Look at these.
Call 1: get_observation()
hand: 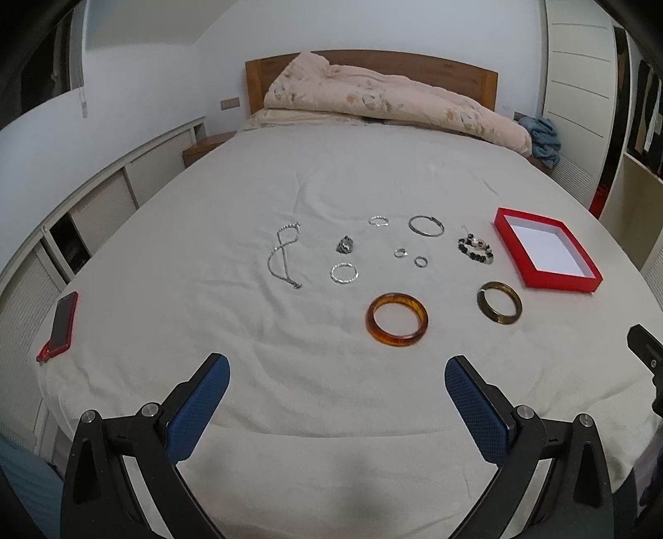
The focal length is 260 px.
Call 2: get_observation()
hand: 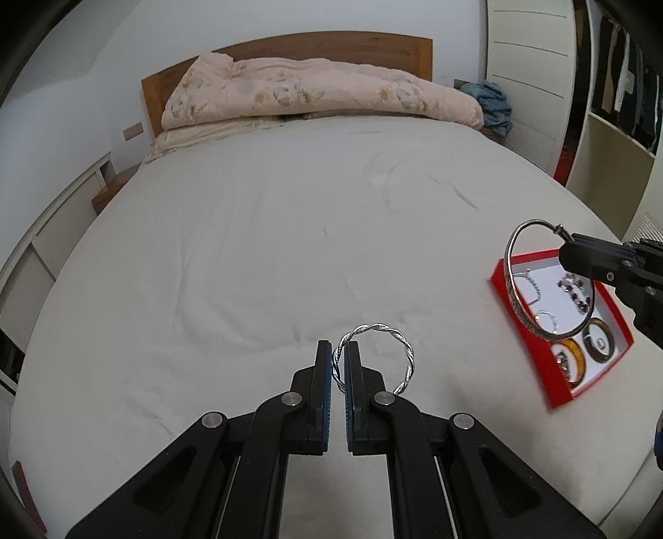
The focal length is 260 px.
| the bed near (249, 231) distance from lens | 402 millimetres |
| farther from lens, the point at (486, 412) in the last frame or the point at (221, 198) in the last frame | the point at (221, 198) in the last frame |
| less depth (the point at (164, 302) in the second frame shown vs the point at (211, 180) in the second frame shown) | the point at (164, 302) in the second frame shown |
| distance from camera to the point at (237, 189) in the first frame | 608 millimetres |
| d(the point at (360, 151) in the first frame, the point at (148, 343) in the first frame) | 821 millimetres |
